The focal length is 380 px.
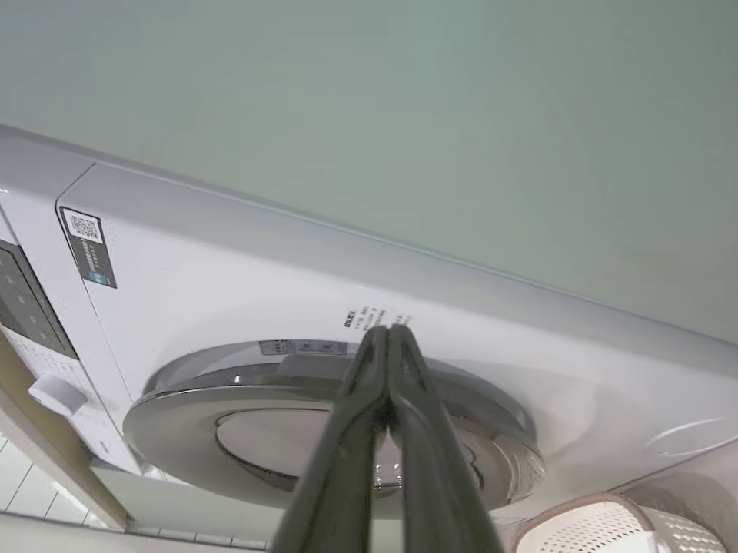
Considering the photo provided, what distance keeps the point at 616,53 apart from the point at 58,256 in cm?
38.6

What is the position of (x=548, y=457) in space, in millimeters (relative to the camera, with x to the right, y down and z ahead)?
(241, 243, 472)

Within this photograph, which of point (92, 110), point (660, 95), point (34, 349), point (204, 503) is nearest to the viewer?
point (660, 95)

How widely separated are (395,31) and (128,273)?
0.251 meters

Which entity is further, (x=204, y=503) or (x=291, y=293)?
(x=204, y=503)

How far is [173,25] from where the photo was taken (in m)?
0.195

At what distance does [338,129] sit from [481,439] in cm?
29.8

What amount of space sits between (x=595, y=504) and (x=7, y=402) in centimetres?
78.7

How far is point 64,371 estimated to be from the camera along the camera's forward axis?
1.362ft

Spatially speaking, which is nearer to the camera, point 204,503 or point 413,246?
point 413,246

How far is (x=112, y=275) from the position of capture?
298 mm

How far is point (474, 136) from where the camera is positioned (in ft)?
0.722

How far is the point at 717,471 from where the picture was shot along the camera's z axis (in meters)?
0.451

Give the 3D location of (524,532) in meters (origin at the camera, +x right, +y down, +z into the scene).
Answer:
(0.255, 0.420, 0.565)

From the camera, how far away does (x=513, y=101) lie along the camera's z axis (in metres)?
0.207

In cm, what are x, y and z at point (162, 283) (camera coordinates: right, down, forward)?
(-16.0, 0.6, 29.9)

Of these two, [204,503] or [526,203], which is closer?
[526,203]

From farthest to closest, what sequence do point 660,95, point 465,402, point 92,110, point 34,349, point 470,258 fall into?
point 34,349
point 465,402
point 470,258
point 92,110
point 660,95

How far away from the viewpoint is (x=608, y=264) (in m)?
0.272

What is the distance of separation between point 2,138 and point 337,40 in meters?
0.232

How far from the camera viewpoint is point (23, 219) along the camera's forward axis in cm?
26.8

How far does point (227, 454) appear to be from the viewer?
1.677 feet

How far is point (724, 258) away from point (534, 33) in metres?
0.221
